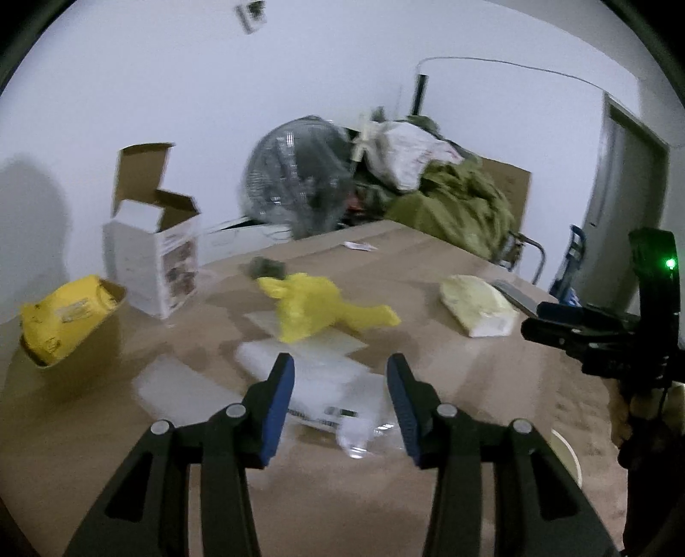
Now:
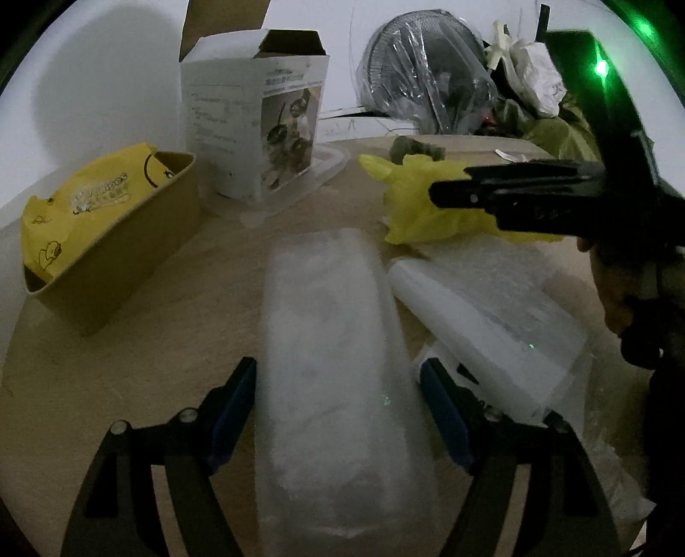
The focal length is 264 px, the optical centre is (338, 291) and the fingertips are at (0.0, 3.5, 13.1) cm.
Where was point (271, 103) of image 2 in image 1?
[167, 257]
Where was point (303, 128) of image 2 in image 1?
[189, 265]
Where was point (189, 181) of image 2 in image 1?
[125, 305]
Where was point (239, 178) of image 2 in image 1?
[153, 302]
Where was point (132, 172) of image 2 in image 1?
[91, 297]
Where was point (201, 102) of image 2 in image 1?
[126, 251]
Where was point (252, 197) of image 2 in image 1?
[161, 314]
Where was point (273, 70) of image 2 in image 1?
[166, 237]
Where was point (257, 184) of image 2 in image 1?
[164, 307]
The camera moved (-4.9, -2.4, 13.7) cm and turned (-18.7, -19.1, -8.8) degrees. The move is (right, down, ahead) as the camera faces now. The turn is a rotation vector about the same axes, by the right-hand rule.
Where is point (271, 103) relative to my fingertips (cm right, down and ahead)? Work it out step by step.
Same point in image 1: (167, 257)
Lens distortion: too large to triangulate
Depth by eye ≈ 14.6 cm
Right of the camera ≈ -4.7 cm
Down from the camera ≈ -13.2 cm
From the fingertips = (right, down, depth) - fingertips = (-4.7, -13.2, 14.6) - (0.0, 3.5, 13.1) = (-4.7, -16.7, 1.5) cm
Between the fingers? no
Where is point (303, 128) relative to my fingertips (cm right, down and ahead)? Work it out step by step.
Same point in image 1: (189, 265)
Lens distortion: too large to triangulate
Depth by eye ≈ 19.8 cm
Right of the camera ≈ -3.1 cm
Down from the camera ≈ -14.4 cm
From the fingertips = (right, down, depth) - fingertips = (-3.1, -14.4, 19.8) - (0.0, 3.5, 13.1) = (-3.1, -17.9, 6.7) cm
Between the fingers? no
